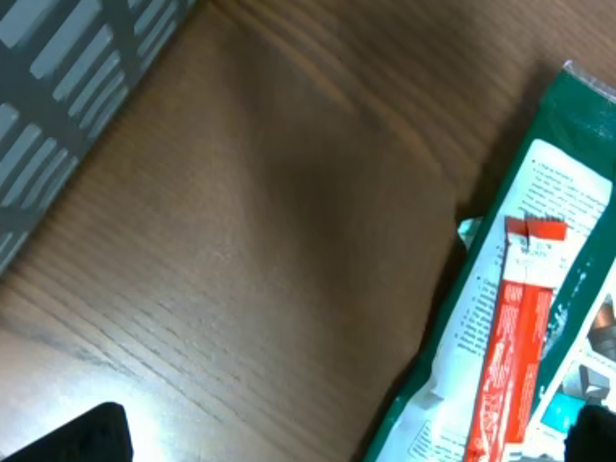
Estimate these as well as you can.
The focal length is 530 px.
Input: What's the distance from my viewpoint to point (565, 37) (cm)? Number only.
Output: 31.8
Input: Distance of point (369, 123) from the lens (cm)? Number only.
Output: 29.5
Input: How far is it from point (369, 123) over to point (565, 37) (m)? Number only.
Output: 0.141
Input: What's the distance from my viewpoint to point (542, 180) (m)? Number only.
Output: 0.264
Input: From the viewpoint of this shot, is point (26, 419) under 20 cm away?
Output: No
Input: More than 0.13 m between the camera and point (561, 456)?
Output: Yes
